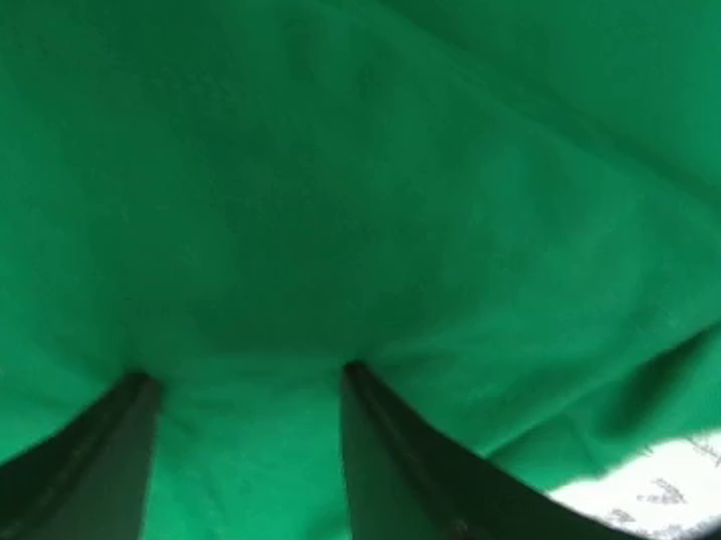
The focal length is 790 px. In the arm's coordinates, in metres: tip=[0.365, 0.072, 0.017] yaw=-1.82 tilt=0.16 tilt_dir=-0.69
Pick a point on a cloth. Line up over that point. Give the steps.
Cloth: pixel (19, 95)
Spot straight below the gripper: (243, 378)
Error right in the picture ~ -0.030 m
Error up in the picture ~ 0.061 m
Picture right, in the arm's axes = (cos(yaw), sin(yaw)) = (cos(-1.82), sin(-1.82)) = (-0.247, -0.969)
Picture up, in the arm's axes = (-sin(yaw), cos(yaw)) = (0.969, -0.247)
Move = error right * picture right + error up * picture up = -0.030 * (-0.247, -0.969) + 0.061 * (0.969, -0.247) = (0.067, 0.014) m
Target = tip + move = (0.365, 0.072) + (0.067, 0.014) = (0.432, 0.086) m
Length of the move = sqrt(0.067**2 + 0.014**2) = 0.068 m
Lined up before moving (within 0.02 m)? 0.068 >= 0.02, so no
